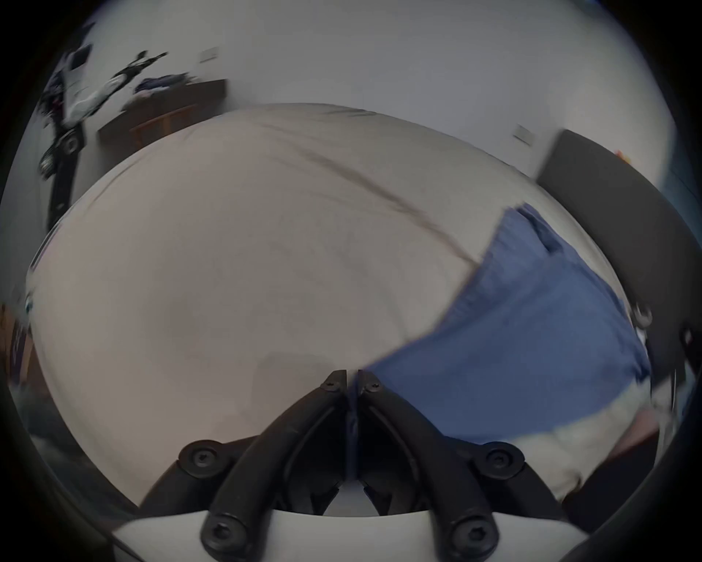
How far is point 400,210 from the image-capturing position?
21.2 centimetres

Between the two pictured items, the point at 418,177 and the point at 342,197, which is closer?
the point at 342,197

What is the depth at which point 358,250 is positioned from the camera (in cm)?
16.6

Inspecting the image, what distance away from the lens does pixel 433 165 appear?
351 mm

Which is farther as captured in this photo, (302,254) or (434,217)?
(434,217)

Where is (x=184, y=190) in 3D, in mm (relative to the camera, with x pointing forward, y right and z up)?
(195, -215, 118)

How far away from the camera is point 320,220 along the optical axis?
0.18 meters

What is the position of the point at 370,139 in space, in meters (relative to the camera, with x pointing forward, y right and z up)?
(0.401, 0.043, 0.323)

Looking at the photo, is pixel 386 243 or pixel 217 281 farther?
pixel 386 243

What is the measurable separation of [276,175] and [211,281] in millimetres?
165

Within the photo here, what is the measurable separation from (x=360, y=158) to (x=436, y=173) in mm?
137

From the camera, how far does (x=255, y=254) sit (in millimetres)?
149

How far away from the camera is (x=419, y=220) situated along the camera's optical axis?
0.677 ft

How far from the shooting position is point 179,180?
210 millimetres

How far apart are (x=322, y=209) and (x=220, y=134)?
0.45m

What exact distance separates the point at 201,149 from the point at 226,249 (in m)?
0.35

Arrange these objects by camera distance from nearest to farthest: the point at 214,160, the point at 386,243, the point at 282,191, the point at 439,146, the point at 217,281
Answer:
the point at 217,281 → the point at 386,243 → the point at 282,191 → the point at 214,160 → the point at 439,146

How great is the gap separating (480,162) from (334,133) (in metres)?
0.48

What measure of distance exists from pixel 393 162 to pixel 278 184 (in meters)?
0.21

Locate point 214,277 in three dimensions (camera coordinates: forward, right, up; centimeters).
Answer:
(13.2, -10.0, 0.3)

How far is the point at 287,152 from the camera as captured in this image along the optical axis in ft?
0.94

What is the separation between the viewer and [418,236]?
190 millimetres

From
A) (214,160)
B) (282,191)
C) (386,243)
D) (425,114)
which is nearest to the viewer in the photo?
(386,243)
